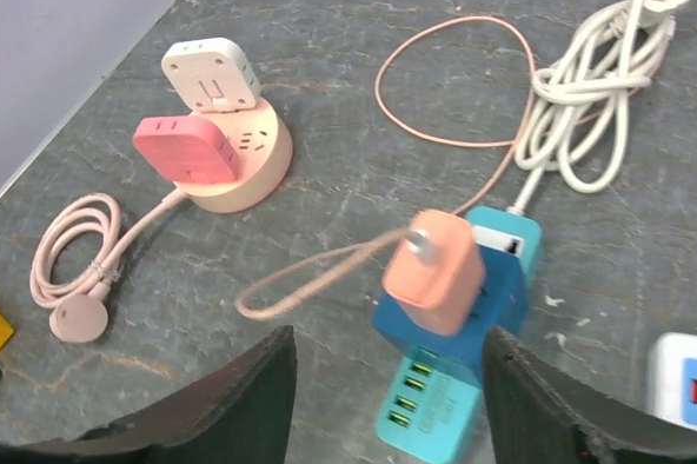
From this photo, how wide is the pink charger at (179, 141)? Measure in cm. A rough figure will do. 7cm
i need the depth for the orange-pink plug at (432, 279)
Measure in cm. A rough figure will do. 21cm
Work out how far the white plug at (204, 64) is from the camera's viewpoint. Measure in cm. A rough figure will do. 38cm
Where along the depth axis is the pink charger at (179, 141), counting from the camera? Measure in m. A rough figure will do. 0.35m
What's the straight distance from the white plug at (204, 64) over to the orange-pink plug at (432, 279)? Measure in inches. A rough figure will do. 11in
